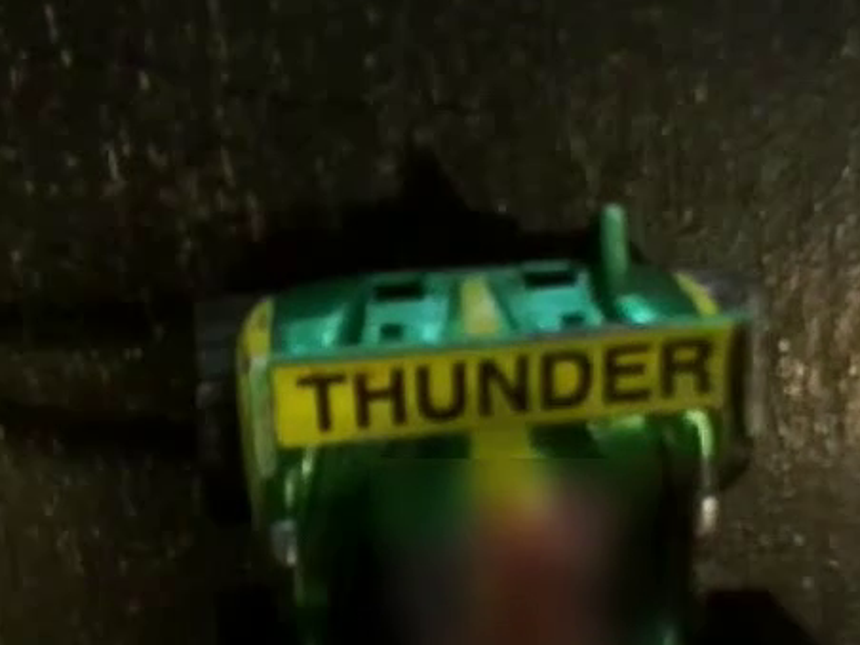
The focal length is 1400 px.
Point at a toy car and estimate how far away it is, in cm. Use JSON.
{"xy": [493, 411], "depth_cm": 14.4}
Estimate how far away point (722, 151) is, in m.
0.181
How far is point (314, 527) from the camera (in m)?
0.151
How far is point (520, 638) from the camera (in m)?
0.150
